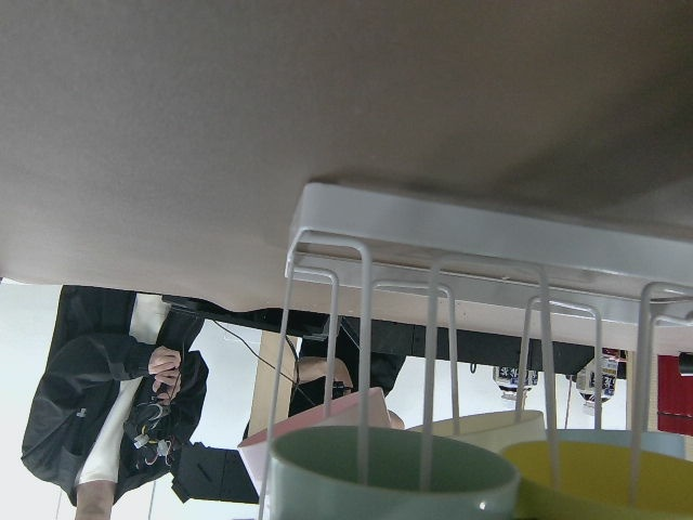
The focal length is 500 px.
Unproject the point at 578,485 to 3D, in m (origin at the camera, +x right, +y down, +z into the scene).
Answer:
(0.085, 0.082, 0.185)

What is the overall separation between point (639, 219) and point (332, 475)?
0.422 feet

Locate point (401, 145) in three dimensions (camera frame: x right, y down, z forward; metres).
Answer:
(0.013, -0.028, 0.120)

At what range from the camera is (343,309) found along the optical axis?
61.5cm

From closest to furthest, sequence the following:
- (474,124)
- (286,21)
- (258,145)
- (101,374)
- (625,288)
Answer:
(286,21) < (474,124) < (258,145) < (625,288) < (101,374)

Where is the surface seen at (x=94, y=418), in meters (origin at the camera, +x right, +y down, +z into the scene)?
(-0.724, 0.446, 1.442)

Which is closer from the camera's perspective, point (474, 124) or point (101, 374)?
point (474, 124)

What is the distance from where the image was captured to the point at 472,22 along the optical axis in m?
0.074

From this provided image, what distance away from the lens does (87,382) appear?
1416 millimetres

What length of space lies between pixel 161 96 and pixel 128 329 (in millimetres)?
1524

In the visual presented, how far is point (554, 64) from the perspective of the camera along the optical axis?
0.081 m

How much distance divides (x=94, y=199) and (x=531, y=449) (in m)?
0.199

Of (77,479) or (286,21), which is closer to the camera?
(286,21)

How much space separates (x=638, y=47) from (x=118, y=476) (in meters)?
1.710

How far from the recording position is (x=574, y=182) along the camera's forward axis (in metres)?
0.131

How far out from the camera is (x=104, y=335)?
4.687ft

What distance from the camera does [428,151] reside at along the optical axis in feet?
0.397

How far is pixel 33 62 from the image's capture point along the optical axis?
100mm

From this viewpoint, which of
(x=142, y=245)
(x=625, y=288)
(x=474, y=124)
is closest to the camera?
(x=474, y=124)

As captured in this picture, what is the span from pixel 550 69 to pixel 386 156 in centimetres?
5.1

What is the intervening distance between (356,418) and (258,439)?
51 mm

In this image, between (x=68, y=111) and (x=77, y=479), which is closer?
(x=68, y=111)

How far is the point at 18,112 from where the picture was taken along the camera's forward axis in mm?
126
